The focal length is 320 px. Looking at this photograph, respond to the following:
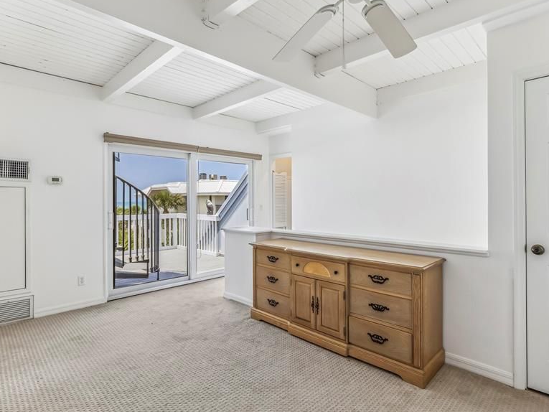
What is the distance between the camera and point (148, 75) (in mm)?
3072

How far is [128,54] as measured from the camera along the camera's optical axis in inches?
121

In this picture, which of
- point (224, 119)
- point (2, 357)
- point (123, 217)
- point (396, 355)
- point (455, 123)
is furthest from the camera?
point (224, 119)

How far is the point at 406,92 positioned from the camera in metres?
3.83

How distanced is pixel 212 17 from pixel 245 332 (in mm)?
2647

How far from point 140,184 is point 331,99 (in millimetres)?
2818

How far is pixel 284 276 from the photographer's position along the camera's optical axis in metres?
3.10

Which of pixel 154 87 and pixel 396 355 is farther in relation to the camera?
pixel 154 87

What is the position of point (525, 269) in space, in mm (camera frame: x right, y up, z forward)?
(1672, -421, 2048)

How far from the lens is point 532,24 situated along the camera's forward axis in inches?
78.4

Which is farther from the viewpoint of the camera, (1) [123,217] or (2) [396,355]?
(1) [123,217]

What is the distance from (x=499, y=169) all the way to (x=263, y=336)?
92.5 inches

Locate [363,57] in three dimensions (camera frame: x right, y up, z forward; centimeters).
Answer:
(78, 129, 272)

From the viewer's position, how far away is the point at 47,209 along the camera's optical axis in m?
3.65

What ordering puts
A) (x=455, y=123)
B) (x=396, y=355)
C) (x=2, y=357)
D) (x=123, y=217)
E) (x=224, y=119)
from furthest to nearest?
1. (x=224, y=119)
2. (x=123, y=217)
3. (x=455, y=123)
4. (x=2, y=357)
5. (x=396, y=355)

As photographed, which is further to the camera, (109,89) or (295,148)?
(295,148)

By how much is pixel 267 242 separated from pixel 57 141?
2.65m

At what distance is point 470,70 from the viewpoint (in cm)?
330

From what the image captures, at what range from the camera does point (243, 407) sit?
196 centimetres

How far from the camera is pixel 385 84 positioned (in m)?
3.91

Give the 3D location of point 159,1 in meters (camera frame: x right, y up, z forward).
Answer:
(-0.73, 1.31, 2.05)

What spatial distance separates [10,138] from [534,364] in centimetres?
499

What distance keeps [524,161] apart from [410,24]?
51.5 inches
